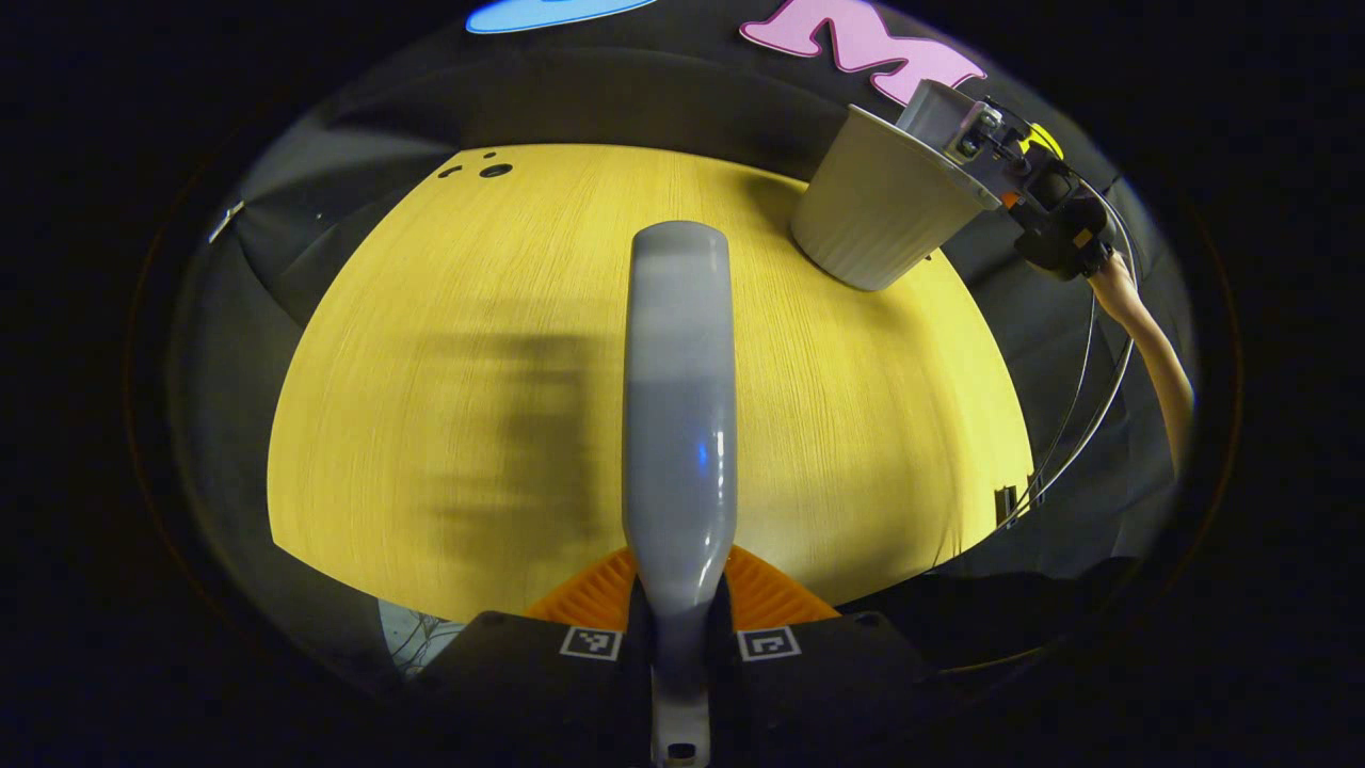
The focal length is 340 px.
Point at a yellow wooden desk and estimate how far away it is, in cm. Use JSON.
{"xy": [447, 352], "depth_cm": 24.4}
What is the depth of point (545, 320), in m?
0.28
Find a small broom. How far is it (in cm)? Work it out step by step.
Pixel: (679, 396)
Edge pixels: (623, 494), (736, 494)
Size in the image = 736 - 623 = 113 px
Physical size: about 3.8 cm
Distance = focal length * physical size / size in the image = 340 * 3.8 / 113 = 11.4 cm
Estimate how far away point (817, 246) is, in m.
0.37
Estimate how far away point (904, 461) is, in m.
0.29
